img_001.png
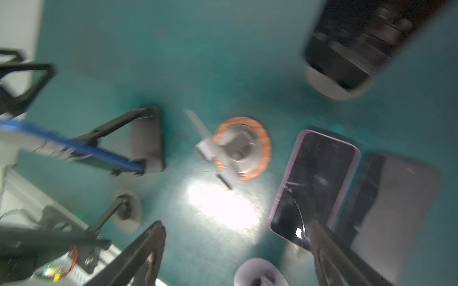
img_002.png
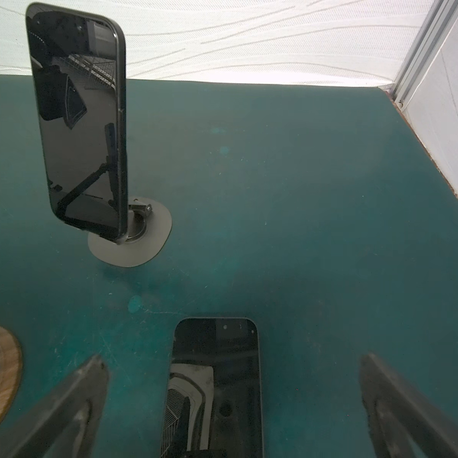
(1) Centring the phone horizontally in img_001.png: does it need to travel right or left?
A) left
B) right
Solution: A
